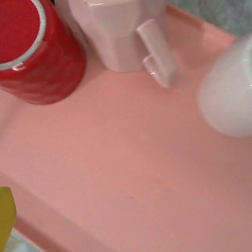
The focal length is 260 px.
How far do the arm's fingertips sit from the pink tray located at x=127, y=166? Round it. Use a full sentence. The distance from the fingertips to the pink tray located at x=127, y=166 is 16 cm.
